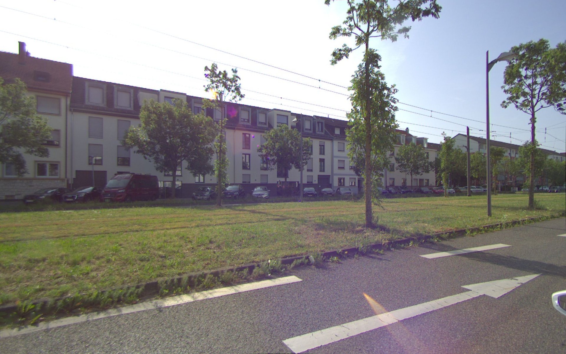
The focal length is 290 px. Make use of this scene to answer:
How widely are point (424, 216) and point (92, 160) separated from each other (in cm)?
3338

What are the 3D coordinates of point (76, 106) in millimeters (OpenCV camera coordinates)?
(-21572, -7206, 30024)

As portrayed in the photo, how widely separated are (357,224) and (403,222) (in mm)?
1737

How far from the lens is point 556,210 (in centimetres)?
1372

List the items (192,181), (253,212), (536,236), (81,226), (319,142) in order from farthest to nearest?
(319,142)
(192,181)
(253,212)
(81,226)
(536,236)

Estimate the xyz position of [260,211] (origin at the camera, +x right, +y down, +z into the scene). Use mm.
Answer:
(-1058, 1324, 12582)

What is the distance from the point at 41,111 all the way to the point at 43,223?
88.7 ft

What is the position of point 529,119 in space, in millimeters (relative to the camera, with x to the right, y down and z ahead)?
(13024, -3037, 15479)

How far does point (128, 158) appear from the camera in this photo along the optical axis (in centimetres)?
3302

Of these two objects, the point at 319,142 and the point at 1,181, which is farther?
the point at 319,142

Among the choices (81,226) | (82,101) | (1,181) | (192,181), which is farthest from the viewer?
(192,181)

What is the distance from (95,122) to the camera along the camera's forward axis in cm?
3138

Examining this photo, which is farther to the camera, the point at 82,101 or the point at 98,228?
the point at 82,101

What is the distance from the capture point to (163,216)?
427 inches

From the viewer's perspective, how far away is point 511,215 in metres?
11.0

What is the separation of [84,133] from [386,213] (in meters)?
32.5

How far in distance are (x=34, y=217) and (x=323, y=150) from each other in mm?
42537

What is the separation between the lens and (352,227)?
769cm

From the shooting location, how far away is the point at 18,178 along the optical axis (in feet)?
90.9

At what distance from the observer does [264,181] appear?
4312cm

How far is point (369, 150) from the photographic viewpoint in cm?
847

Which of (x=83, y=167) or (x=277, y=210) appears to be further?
(x=83, y=167)

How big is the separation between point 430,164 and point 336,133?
20827 mm
